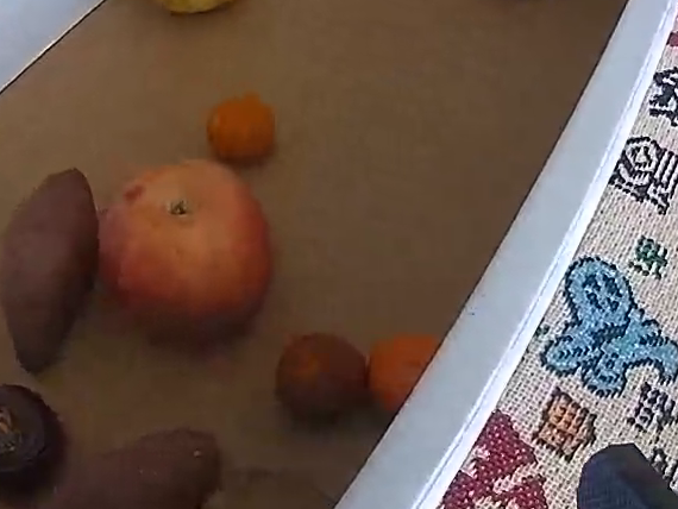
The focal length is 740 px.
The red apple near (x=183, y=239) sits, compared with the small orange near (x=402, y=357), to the left in the photo.
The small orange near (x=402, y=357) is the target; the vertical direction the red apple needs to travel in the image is down.
